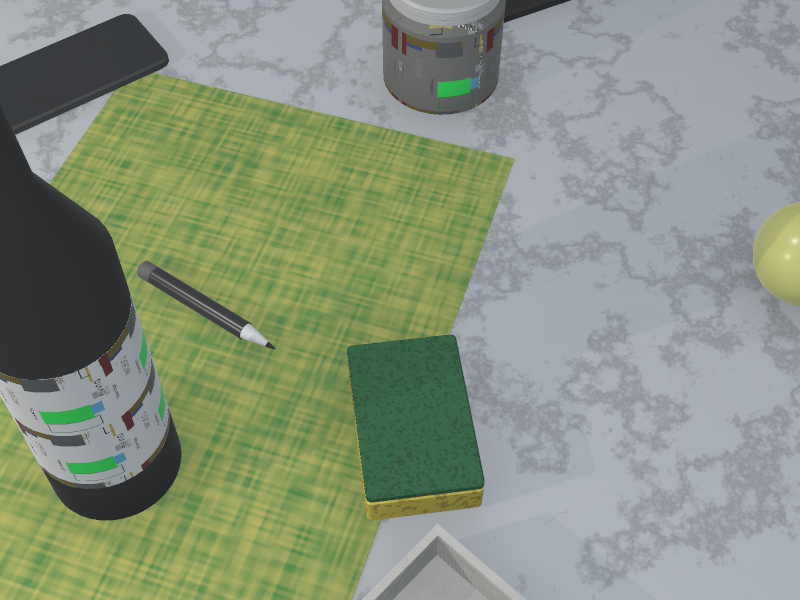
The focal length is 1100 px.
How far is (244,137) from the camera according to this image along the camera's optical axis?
0.802 meters

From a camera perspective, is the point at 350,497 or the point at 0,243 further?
the point at 350,497

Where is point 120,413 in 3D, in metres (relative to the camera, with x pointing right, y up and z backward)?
(-0.139, -0.057, -0.550)

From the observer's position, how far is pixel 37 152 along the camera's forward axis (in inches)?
31.27

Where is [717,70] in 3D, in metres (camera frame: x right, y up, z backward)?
(0.243, 0.176, -0.844)

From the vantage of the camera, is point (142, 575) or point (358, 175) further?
point (358, 175)

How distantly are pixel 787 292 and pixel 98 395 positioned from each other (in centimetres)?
41.7

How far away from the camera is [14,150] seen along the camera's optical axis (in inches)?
17.09

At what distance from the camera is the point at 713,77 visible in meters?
0.840

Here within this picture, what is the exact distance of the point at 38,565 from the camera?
1.997ft

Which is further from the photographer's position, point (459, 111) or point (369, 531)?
point (459, 111)

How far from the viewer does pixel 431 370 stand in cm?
64.8

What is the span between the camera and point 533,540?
24.33 inches

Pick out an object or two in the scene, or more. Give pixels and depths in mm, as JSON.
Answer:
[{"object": "sponge", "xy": [414, 427], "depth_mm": 626}]

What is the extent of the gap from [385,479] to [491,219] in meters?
0.226

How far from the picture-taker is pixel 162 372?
2.240 feet

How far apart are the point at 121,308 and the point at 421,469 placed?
0.637 ft

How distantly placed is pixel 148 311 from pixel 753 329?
0.387 m
